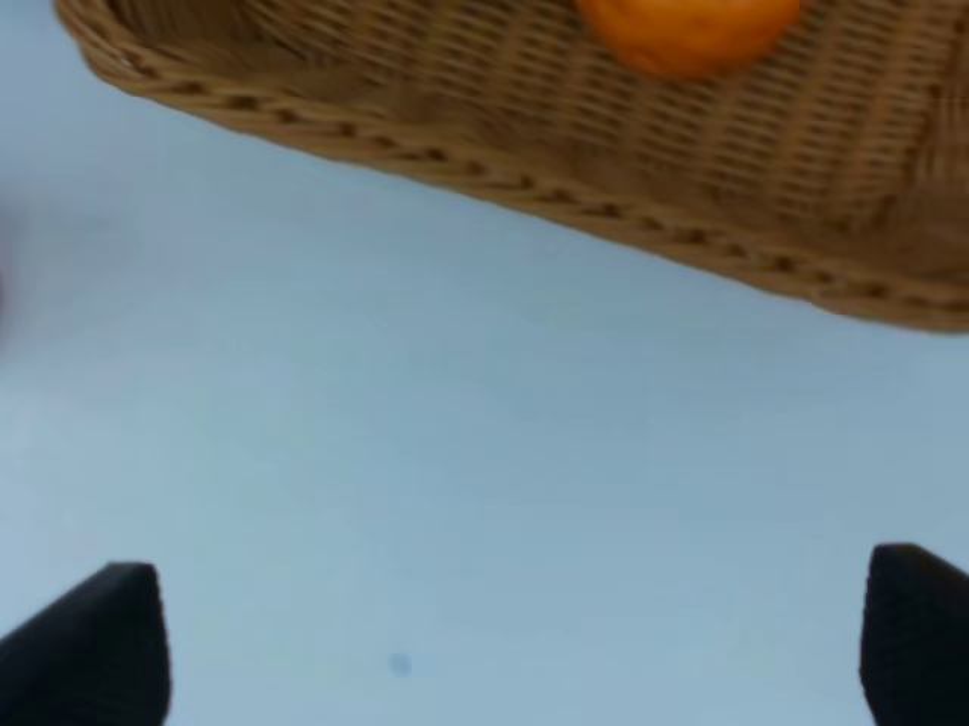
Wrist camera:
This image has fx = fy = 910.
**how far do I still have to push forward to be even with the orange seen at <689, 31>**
18.0 centimetres.

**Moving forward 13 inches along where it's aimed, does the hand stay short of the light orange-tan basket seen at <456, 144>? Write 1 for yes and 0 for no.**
0

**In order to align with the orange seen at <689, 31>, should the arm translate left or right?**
Right.

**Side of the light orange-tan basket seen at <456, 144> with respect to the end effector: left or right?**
Left.

